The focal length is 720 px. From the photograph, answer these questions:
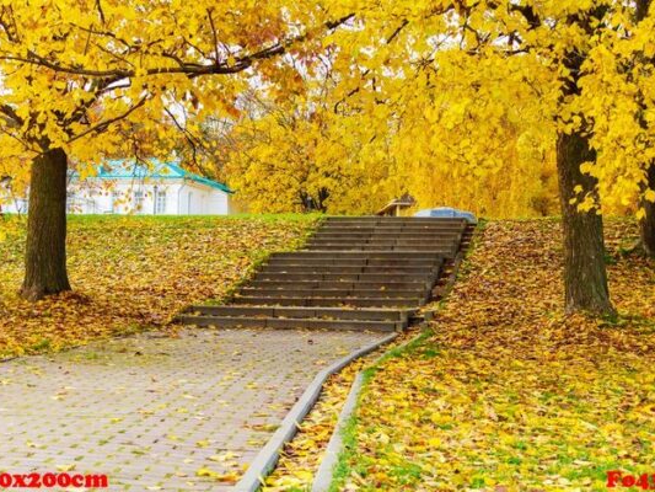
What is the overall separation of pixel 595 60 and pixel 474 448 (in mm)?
4875

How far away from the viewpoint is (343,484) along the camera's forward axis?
174 inches

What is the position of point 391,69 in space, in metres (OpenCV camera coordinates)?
(0.83, -2.28, 9.23)

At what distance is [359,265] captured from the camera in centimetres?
1798

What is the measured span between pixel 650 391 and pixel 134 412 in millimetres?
5416

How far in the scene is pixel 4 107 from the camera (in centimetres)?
1269

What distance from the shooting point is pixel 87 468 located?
15.8 ft

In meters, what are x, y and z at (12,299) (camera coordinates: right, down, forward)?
(-6.19, 1.05, 14.16)

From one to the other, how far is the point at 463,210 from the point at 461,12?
69.3 feet

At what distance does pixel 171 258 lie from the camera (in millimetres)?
19745

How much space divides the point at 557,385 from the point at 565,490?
3.90m

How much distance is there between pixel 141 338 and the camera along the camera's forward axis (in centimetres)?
1206

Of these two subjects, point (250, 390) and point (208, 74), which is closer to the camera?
point (250, 390)

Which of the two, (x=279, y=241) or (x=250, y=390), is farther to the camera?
(x=279, y=241)

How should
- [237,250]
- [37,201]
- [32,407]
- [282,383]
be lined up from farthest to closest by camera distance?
[237,250]
[37,201]
[282,383]
[32,407]

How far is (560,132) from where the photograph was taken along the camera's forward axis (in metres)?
10.4

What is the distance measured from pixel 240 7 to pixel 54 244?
6911 mm

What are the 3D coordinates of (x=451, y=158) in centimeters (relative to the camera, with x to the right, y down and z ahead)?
(168, -119, 964)

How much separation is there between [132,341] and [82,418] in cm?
555

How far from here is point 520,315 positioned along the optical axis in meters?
12.9

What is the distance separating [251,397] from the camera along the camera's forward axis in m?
7.38

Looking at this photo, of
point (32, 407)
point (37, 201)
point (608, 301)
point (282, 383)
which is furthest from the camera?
point (37, 201)

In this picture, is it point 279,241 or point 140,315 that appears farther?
point 279,241
